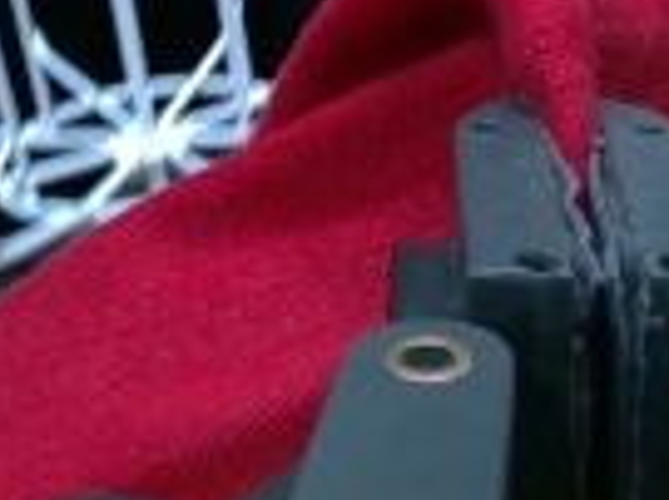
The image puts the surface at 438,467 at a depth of 2.4 inches.
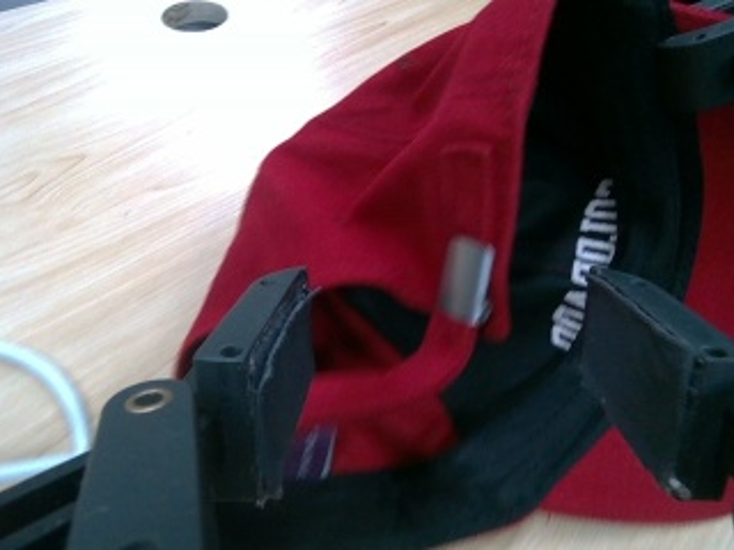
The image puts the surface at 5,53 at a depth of 13.8 inches.
